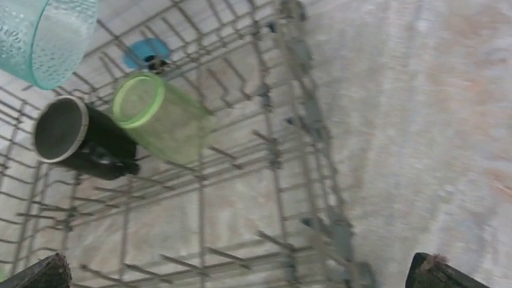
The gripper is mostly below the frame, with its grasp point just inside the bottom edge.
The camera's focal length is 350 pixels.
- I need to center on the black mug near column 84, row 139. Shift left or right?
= left
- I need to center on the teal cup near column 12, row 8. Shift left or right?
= left
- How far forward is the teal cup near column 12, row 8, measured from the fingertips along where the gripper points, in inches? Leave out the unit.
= 4.6
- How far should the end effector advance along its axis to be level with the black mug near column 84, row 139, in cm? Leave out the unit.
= 26.8
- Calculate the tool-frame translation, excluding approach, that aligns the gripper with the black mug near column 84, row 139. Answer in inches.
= 6.4 to the left / 3.3 down
